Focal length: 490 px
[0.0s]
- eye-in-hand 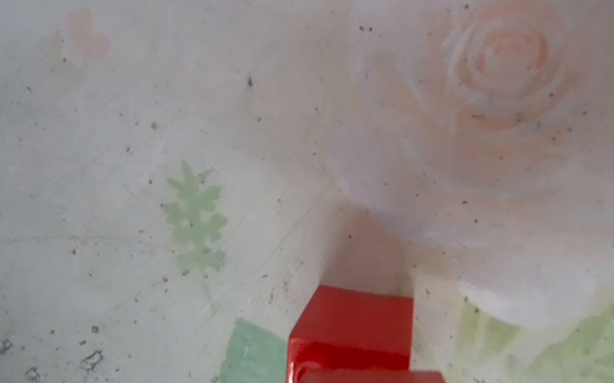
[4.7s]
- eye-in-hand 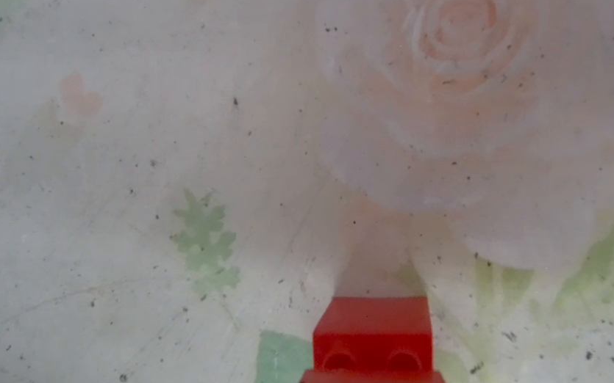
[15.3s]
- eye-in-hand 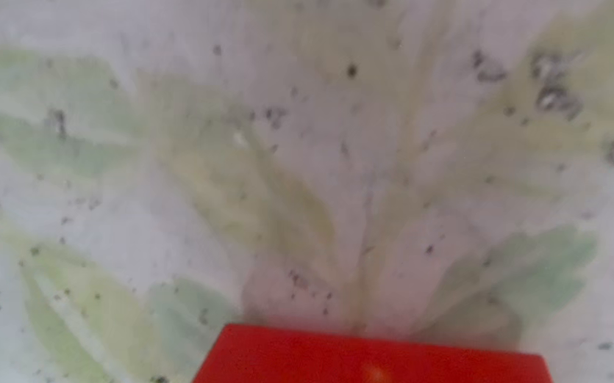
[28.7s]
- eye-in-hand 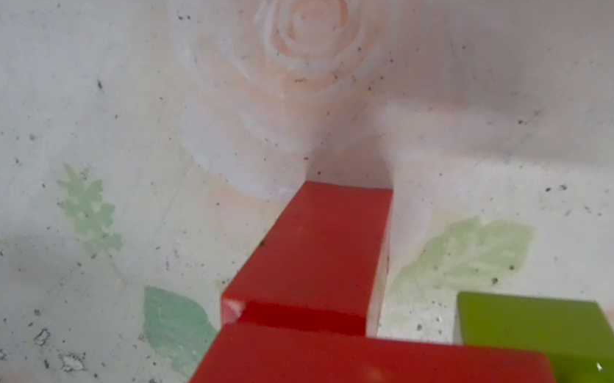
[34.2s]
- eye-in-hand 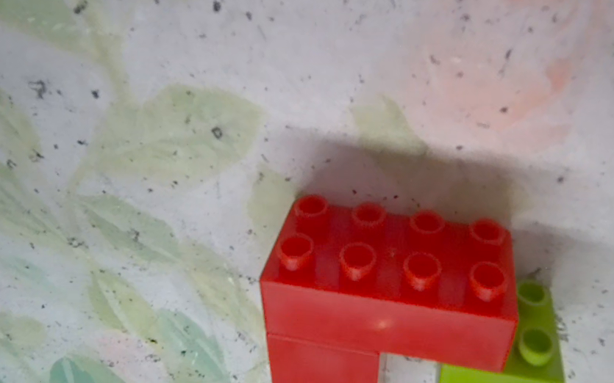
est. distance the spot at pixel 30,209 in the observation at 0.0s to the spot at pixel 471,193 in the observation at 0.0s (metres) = 0.152
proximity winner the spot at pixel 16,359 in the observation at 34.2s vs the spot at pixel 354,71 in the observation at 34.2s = spot at pixel 354,71 in the observation at 34.2s
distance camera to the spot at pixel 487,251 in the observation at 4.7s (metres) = 0.159
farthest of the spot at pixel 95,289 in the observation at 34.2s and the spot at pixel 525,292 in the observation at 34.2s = spot at pixel 95,289 in the observation at 34.2s
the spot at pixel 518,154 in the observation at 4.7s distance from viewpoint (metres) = 0.156
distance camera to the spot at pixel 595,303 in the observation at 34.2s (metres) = 0.141
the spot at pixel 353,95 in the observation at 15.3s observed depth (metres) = 0.089
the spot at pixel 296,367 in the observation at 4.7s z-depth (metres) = 0.173
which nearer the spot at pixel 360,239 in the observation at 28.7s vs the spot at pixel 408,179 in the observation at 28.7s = spot at pixel 360,239 in the observation at 28.7s
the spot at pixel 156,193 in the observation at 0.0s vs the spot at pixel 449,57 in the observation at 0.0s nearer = spot at pixel 449,57 in the observation at 0.0s
